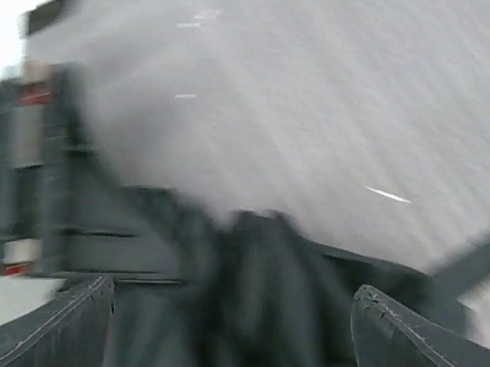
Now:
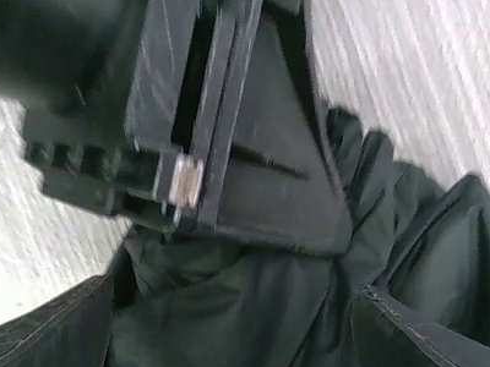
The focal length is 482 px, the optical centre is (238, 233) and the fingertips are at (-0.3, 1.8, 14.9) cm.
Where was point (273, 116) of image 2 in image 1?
[99, 208]
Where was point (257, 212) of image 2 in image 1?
[103, 260]
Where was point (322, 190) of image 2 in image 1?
[149, 239]
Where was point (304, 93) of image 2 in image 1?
[114, 189]
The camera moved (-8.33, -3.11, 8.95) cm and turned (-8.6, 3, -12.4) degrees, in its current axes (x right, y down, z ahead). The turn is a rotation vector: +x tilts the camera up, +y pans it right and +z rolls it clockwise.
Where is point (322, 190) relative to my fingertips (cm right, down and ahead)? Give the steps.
Match in image 1: (149, 239)
Lens distortion: small
With the camera's turn undone = (149, 239) rotated by (8.6, -3, 12.4) degrees = (130, 144)
Parallax in x = 130 − 322 = -192 px
Pixels from centre = 130 − 238 = -108 px
Depth = (focal length × move right − pixels from centre × move ahead) ÷ parallax = (482 × (-8.33) − (-108) × 8.95) ÷ (-192) = (-4015.06 − (-966.6)) ÷ (-192) = -3048.46 ÷ (-192) = 15.9 cm
Right of the camera = (x − centre x) × depth ÷ focal length = (322 − 238) × 15.9 ÷ 482 = 2.8 cm
Down from the camera = (y − centre y) × depth ÷ focal length = (190 − 233) × 15.9 ÷ 482 = -1.4 cm
From the fingertips = (right, down, depth) − fingertips = (2.8, -1.4, 15.9) − (-0.3, 1.8, 14.9) = (3.1, -3.2, 1.0) cm
Would the fingertips close on that exact spot? no
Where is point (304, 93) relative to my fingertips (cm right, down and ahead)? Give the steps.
Match in image 1: (114, 189)
Lens distortion: small
With the camera's turn undone = (114, 189) rotated by (8.6, -3, 12.4) degrees = (104, 84)
Parallax in x = 104 − 304 = -200 px
Pixels from centre = 104 − 238 = -134 px
Depth = (focal length × move right − pixels from centre × move ahead) ÷ parallax = (482 × (-8.33) − (-134) × 8.95) ÷ (-200) = (-4015.06 − (-1199.3)) ÷ (-200) = -2815.76 ÷ (-200) = 14.1 cm
Right of the camera = (x − centre x) × depth ÷ focal length = (304 − 238) × 14.1 ÷ 482 = 1.9 cm
Down from the camera = (y − centre y) × depth ÷ focal length = (93 − 233) × 14.1 ÷ 482 = -4.1 cm
From the fingertips = (right, down, depth) − fingertips = (1.9, -4.1, 14.1) − (-0.3, 1.8, 14.9) = (2.2, -5.9, -0.8) cm
Would the fingertips close on that exact spot? no
